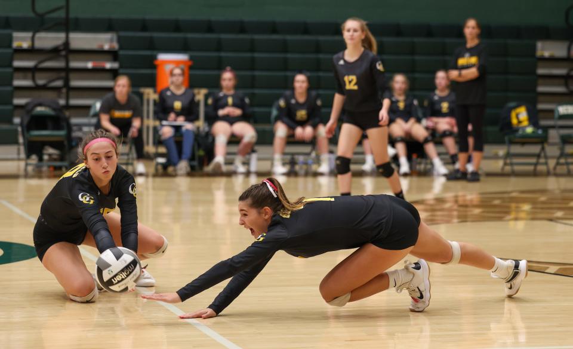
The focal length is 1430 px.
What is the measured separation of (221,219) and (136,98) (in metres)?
7.82

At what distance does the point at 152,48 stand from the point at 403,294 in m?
19.1

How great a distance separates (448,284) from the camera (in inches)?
296

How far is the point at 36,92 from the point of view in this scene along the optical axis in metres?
25.7

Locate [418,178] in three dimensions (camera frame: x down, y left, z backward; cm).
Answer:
(5, -183, -1980)

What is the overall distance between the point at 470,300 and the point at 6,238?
4.31 metres

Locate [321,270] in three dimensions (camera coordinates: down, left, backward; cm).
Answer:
(55, -20, -823)

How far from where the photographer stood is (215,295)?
7028 mm

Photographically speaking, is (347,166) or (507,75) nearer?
(347,166)

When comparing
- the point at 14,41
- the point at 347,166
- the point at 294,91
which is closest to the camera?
the point at 347,166

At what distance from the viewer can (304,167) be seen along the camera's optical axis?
23550 mm

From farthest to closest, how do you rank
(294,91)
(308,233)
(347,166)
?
(294,91) → (347,166) → (308,233)

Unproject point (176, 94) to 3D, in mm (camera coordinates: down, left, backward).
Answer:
(-1127, 1558, -20203)

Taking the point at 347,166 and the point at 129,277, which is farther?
the point at 347,166

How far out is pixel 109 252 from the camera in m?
6.19

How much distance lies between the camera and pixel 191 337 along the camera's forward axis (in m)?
5.63

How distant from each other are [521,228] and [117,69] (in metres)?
15.6

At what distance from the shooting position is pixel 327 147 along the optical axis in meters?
20.5

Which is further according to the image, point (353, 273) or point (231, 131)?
point (231, 131)

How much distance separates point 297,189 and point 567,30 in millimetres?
13644

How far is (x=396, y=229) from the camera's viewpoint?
6284mm

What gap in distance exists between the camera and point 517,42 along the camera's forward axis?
27684 millimetres

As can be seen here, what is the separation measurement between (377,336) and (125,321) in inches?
44.8
